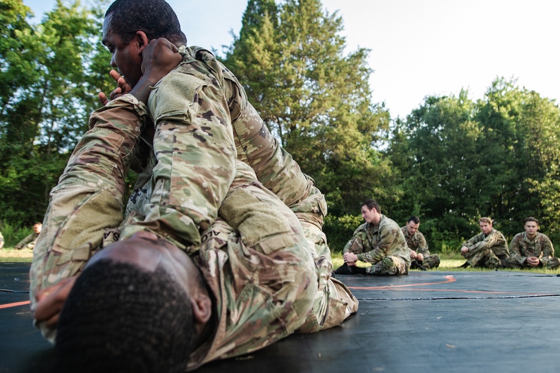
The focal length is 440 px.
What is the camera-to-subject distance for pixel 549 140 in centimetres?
1988

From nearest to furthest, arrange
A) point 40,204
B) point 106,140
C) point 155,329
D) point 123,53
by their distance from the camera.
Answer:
1. point 155,329
2. point 106,140
3. point 123,53
4. point 40,204

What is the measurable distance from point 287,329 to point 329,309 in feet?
1.72

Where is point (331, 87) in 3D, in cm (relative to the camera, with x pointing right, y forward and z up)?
(228, 1944, 436)

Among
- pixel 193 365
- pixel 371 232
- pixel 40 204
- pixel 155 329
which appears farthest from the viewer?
pixel 40 204

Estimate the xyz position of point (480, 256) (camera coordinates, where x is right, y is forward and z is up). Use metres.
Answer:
(4.49, 10.03, -1.57)

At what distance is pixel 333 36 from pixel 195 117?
20.1 m

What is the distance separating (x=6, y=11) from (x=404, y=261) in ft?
66.1

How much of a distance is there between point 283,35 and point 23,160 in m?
12.0

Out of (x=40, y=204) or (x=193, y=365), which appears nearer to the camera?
(x=193, y=365)

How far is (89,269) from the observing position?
993 millimetres

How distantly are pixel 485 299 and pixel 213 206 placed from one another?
8.17ft

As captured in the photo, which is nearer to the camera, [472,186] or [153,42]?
[153,42]

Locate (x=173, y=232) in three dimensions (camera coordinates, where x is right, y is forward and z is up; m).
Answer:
(-0.31, 1.26, -0.13)

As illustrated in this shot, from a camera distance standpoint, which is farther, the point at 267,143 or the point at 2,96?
the point at 2,96

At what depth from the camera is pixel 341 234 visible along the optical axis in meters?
18.7

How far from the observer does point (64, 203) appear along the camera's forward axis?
151 centimetres

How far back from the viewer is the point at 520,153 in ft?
70.4

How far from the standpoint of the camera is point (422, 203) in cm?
2051

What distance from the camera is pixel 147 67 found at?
1.91 m

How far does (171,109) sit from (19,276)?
4.34m

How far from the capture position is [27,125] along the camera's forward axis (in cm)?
1664

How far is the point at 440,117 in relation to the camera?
23.6 meters
